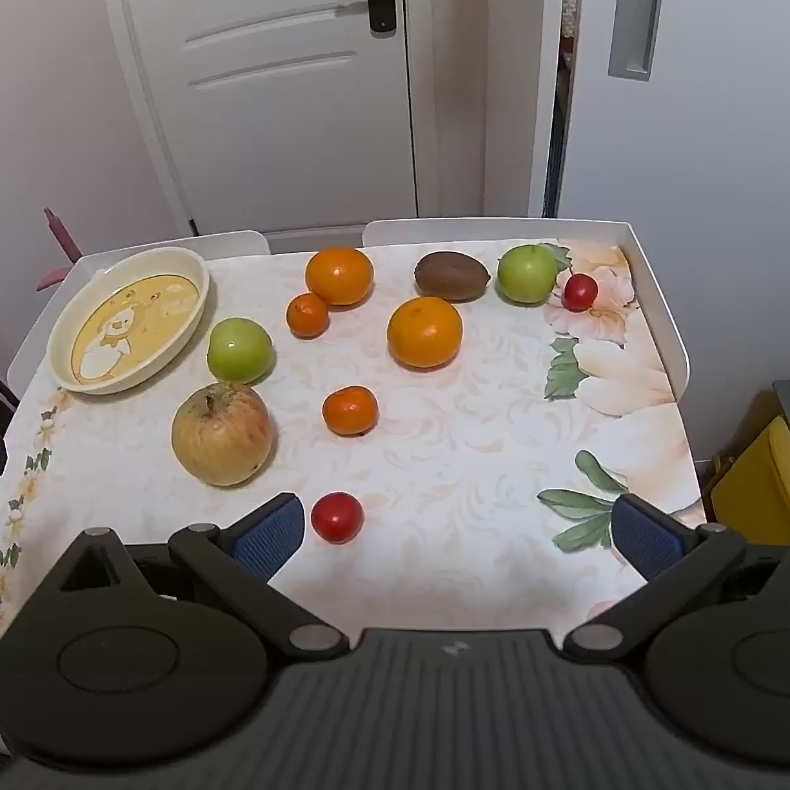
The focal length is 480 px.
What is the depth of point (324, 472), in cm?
32.8
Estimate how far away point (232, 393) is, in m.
0.301
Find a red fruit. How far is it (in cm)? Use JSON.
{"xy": [582, 289], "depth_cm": 41.3}
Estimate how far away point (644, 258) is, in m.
0.412
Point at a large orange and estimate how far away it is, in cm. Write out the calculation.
Pixel: (424, 329)
Endpoints: (387, 332), (462, 332)
Size in pixels = 462 - 387 = 75 px
Real size ≈ 5.8 cm
Distance = focal length * real size / size in pixels = 480 * 5.8 / 75 = 37.1 cm
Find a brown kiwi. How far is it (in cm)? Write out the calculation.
Pixel: (453, 277)
Endpoints: (415, 267), (486, 285)
Size in pixels = sqrt((486 - 415)^2 + (285 - 267)^2) = 73 px
Real size ≈ 6.5 cm
Distance = focal length * real size / size in pixels = 480 * 6.5 / 73 = 42.7 cm
